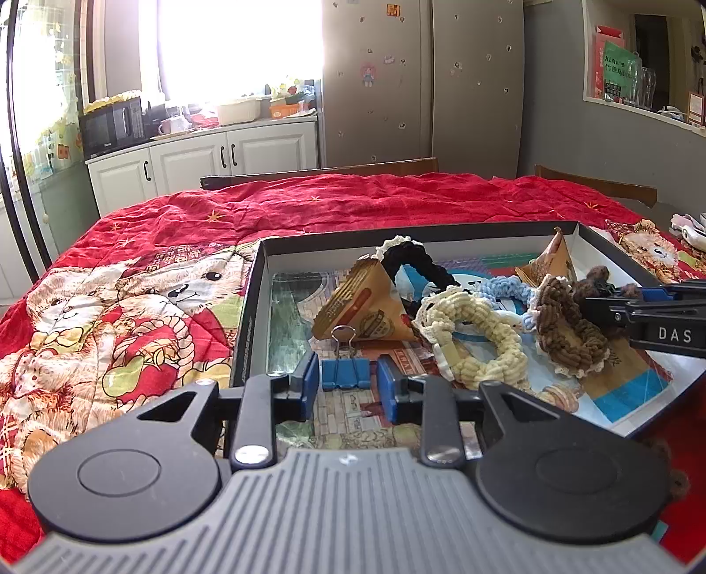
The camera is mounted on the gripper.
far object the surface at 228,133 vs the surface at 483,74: the surface at 228,133
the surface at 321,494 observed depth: 4.7 centimeters
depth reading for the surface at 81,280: 27.7 centimeters
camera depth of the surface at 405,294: 22.7 centimeters
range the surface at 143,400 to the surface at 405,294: 18.5 centimeters
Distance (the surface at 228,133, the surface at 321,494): 172.0 centimeters
